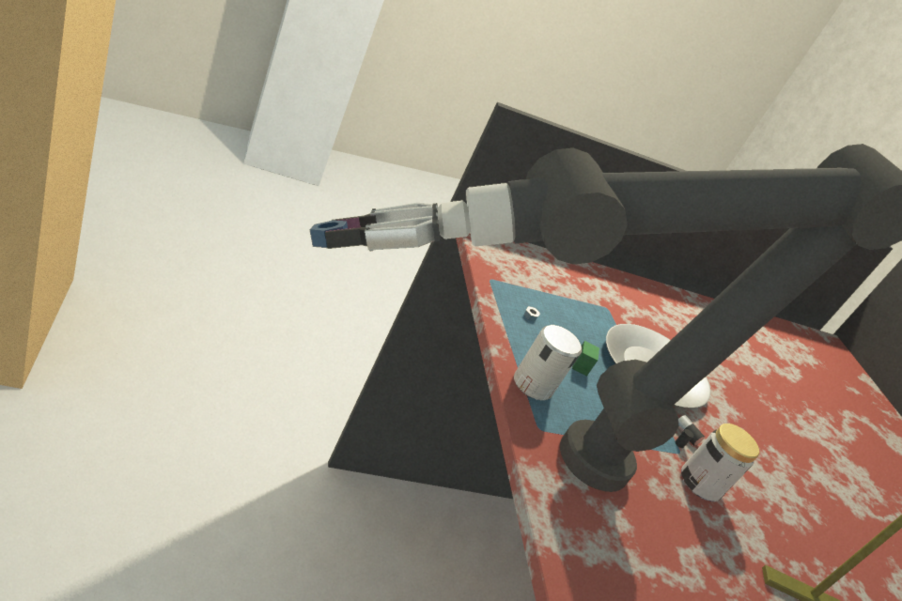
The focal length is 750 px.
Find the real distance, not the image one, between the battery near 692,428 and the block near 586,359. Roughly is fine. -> Estimated: 0.2 m.
